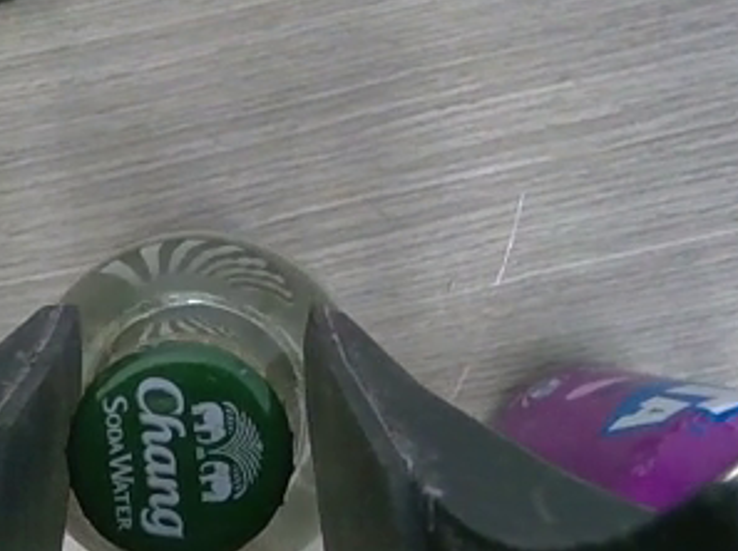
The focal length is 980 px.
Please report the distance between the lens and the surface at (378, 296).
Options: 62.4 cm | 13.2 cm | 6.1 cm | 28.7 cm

28.7 cm

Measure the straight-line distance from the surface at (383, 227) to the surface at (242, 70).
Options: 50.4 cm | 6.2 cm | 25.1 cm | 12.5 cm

6.2 cm

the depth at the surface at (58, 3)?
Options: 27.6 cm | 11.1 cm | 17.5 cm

27.6 cm

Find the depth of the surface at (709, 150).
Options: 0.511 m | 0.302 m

0.302 m

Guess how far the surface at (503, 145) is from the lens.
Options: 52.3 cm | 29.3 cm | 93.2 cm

29.3 cm

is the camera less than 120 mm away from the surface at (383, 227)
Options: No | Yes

No

